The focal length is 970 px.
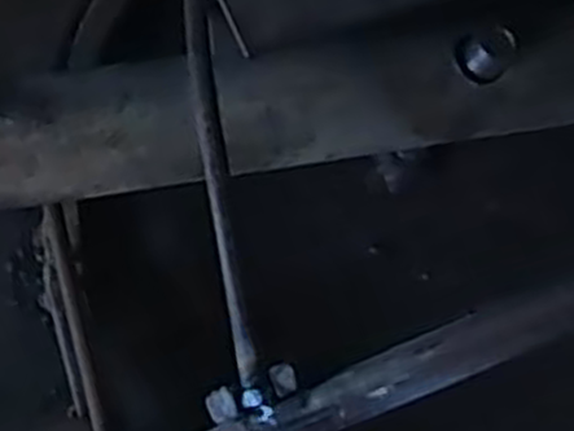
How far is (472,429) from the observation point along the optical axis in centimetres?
28.1

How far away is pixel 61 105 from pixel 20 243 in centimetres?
6.0

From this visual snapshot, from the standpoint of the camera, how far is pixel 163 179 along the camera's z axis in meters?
0.24

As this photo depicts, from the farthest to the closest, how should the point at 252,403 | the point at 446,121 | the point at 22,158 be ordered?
the point at 446,121 → the point at 22,158 → the point at 252,403

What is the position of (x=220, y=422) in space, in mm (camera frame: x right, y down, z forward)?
(-13, 41, 191)

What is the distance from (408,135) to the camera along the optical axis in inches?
9.94

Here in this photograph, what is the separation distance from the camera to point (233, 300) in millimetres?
193

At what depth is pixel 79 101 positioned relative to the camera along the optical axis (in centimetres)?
23.0

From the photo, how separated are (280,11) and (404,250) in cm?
11.5

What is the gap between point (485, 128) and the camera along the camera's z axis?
26.1 cm

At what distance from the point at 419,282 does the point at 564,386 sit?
0.05m

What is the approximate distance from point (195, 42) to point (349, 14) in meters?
0.03

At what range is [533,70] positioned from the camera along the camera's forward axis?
0.845 ft

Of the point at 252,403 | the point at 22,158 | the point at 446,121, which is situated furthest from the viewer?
the point at 446,121

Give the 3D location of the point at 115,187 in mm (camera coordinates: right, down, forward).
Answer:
(-43, -7, 240)

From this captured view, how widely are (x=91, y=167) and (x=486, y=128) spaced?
0.10 meters

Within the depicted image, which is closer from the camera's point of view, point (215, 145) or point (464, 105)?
point (215, 145)

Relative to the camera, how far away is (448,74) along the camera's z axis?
25.1 centimetres

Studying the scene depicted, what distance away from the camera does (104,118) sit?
0.23m

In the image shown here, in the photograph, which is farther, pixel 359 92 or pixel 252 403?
pixel 359 92

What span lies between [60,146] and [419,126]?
0.09 m

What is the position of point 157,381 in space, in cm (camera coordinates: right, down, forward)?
(-3.7, 4.7, 27.3)
